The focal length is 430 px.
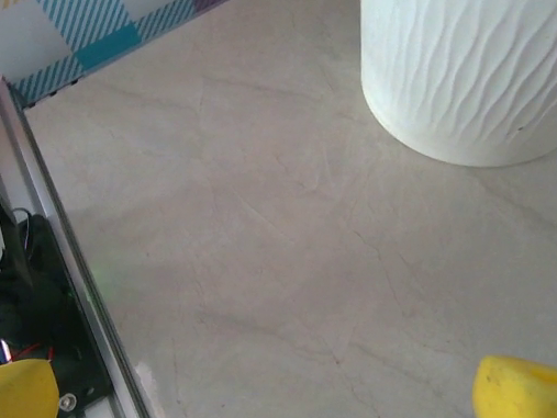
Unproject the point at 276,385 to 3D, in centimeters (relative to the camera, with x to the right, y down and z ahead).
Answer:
(-0.2, 14.2, 34.3)

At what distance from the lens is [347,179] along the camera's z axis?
0.416m

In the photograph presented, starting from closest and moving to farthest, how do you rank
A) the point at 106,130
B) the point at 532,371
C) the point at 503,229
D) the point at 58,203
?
1. the point at 532,371
2. the point at 503,229
3. the point at 58,203
4. the point at 106,130

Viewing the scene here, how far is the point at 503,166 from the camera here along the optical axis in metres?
0.403

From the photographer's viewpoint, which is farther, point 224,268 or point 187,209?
point 187,209

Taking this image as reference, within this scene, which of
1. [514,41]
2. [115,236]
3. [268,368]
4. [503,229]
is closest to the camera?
[514,41]

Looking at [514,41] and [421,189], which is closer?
[514,41]

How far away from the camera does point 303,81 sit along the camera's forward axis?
0.473m

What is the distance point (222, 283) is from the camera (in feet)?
1.259

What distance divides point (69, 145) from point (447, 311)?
41.6 centimetres

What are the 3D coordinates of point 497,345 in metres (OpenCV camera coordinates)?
(0.170, 0.107, 0.342)

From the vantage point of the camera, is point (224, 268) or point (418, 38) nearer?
point (418, 38)

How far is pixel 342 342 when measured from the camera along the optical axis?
1.157 ft

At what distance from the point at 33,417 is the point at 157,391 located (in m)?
0.294

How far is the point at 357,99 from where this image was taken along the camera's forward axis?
17.96 inches

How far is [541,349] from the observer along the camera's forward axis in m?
0.338

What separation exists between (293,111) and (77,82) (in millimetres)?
267

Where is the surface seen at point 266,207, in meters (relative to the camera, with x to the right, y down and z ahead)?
(-0.012, -0.001, 0.412)

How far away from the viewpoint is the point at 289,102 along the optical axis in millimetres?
463

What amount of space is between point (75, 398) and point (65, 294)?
0.091 metres

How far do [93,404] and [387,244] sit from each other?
28.5 centimetres

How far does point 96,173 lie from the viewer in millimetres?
449

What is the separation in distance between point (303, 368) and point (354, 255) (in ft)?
0.347
